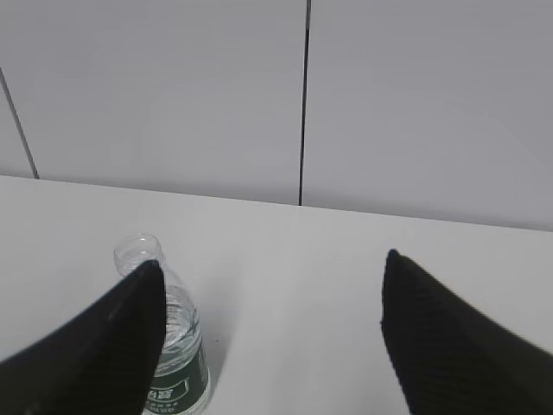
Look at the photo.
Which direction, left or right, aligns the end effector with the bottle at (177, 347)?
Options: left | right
left

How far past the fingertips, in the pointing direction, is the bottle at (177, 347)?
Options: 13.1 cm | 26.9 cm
13.1 cm

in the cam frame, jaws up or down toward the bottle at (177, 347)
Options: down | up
down

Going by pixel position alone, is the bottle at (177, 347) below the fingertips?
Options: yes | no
yes

